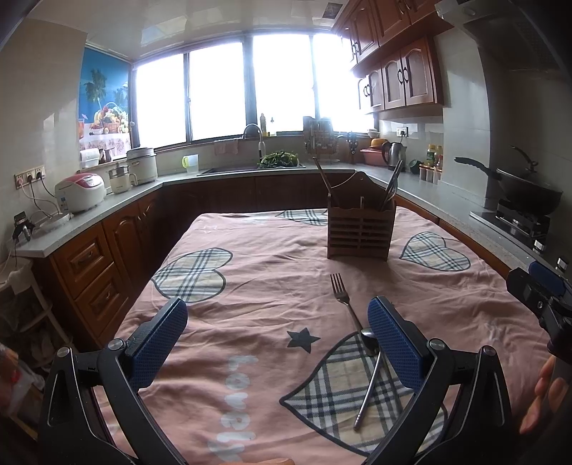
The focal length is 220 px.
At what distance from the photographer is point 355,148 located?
1.76 metres

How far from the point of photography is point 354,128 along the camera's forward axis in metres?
2.01

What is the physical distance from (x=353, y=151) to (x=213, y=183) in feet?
3.98

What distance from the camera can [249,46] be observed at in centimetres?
166.8

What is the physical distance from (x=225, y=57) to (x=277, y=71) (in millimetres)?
591

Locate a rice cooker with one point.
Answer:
[80, 191]

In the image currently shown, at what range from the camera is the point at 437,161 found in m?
1.11

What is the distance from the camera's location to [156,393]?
7.43 inches

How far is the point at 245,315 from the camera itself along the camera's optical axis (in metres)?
0.33

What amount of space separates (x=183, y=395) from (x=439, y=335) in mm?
362

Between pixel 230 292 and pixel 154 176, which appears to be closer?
pixel 230 292

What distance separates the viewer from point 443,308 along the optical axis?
0.28 m

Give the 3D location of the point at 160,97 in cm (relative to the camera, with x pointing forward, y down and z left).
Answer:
(185.6, -151.6, 127.3)

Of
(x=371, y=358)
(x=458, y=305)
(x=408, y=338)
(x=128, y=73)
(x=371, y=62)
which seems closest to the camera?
(x=408, y=338)

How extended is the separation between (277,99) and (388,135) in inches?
46.04

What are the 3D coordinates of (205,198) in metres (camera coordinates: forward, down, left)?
(1.557, -0.268, 0.512)

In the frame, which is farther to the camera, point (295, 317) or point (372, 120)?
point (372, 120)

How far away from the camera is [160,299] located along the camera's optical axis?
35.0 cm
